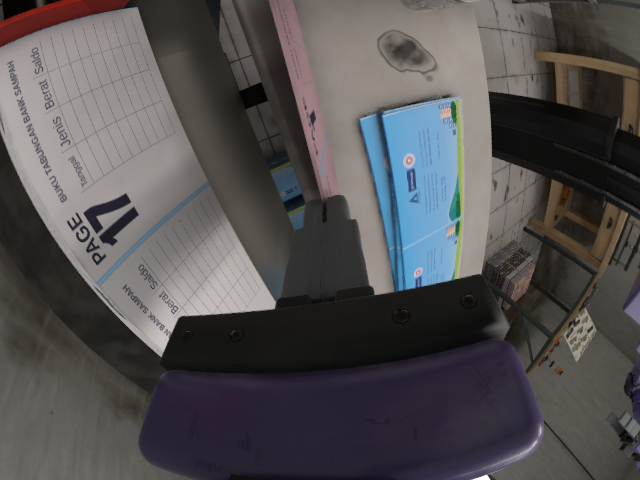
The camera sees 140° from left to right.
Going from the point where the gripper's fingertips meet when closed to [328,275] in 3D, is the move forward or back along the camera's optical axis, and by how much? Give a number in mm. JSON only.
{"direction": "back", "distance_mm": 61}

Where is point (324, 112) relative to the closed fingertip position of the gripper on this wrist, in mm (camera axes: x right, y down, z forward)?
(-2, -101, 62)

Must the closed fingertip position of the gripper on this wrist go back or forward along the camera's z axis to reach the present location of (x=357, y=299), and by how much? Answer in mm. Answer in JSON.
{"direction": "back", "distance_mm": 86}

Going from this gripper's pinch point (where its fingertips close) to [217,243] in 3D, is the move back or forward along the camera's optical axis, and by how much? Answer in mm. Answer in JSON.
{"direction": "forward", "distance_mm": 48}

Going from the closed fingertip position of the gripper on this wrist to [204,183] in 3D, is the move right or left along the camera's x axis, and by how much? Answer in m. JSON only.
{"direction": "left", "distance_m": 0.096}

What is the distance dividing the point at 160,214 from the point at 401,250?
260 millimetres

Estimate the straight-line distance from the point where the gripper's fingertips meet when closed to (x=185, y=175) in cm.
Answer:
11.1

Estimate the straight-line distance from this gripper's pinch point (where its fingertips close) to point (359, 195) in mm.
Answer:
126

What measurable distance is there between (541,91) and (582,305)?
161.0cm

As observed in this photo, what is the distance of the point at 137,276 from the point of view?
0.138 meters

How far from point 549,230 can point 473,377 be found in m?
2.558

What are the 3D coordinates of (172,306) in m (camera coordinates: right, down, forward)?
(-0.105, 0.047, 0.161)

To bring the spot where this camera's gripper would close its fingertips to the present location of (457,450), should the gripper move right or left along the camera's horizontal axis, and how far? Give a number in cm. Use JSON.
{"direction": "right", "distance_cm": 1.8}

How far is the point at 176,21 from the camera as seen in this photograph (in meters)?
0.137

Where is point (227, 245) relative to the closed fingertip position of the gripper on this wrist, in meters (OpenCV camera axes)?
(-0.084, 0.018, 0.058)

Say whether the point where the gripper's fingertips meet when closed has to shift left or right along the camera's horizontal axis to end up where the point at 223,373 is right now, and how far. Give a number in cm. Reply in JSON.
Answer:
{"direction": "left", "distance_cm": 3.0}

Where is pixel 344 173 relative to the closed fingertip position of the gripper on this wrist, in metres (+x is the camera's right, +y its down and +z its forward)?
(0.018, -0.052, 0.098)

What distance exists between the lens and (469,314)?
2.11 inches

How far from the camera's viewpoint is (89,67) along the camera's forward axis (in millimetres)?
89

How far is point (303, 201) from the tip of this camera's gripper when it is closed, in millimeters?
667
